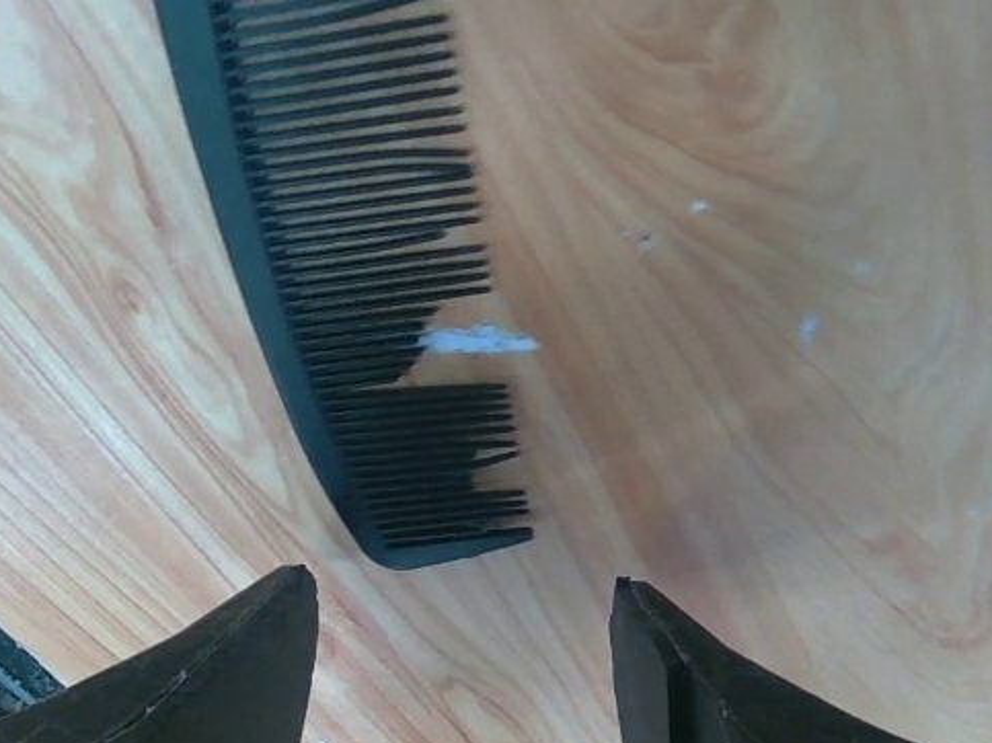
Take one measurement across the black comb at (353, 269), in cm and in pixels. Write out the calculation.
Physical size ≈ 3.4 cm
Opposite edges: (243, 293), (470, 245)
Size in pixels = √((470 − 243)² + (293 − 245)²) = 232 px
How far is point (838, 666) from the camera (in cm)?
16.5
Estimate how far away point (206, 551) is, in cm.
16.0
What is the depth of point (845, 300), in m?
0.124
